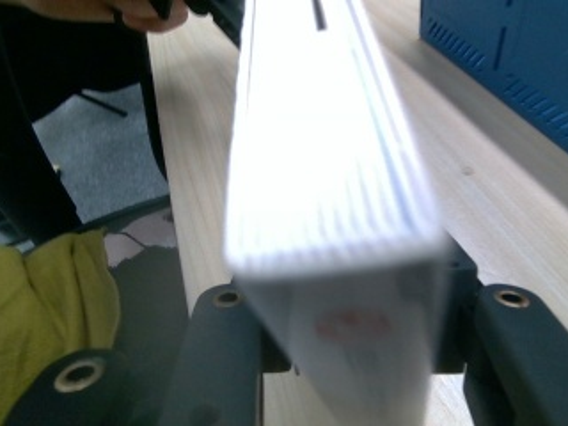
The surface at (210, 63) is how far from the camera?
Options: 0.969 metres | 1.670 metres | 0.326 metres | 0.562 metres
0.326 metres
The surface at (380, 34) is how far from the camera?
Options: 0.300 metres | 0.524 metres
0.300 metres
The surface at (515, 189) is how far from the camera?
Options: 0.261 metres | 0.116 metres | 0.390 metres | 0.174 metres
0.174 metres
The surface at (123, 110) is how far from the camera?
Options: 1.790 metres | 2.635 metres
1.790 metres
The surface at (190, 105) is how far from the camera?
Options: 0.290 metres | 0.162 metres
0.290 metres
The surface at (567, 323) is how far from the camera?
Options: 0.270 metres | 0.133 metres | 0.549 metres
0.133 metres
